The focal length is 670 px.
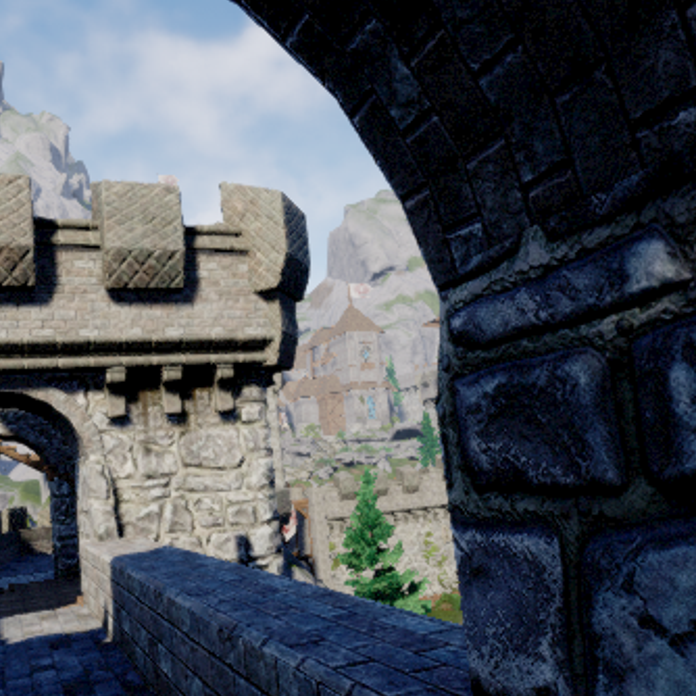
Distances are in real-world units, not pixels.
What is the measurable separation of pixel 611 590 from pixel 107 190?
1085cm

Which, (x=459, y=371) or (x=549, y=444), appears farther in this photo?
(x=459, y=371)

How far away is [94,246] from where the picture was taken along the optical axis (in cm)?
1111

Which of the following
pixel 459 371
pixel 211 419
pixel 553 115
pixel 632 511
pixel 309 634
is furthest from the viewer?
pixel 211 419

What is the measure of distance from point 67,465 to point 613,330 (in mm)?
18548

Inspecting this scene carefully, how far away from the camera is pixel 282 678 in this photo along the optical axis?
10.1ft

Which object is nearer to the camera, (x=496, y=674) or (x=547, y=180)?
(x=547, y=180)

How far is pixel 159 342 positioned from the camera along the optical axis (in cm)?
1131

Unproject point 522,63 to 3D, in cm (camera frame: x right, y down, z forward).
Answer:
(42, -72, 185)

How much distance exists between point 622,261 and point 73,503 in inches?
732

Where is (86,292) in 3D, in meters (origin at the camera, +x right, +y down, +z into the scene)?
(-4.49, -0.94, 10.89)

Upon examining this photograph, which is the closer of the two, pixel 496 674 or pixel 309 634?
pixel 496 674

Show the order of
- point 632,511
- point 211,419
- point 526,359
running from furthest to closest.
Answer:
point 211,419
point 526,359
point 632,511

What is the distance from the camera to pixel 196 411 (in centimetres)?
1188

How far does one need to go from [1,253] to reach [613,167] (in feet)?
33.7

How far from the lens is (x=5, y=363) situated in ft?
33.0

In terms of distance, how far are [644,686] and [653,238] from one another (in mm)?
1046

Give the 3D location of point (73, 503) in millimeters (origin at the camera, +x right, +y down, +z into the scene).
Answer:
(-7800, 4395, 17662)

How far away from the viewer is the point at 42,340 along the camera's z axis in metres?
10.3

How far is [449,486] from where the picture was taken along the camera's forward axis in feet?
7.61

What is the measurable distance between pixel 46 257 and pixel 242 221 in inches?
145

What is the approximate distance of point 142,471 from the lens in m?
11.2

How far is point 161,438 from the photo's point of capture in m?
11.5
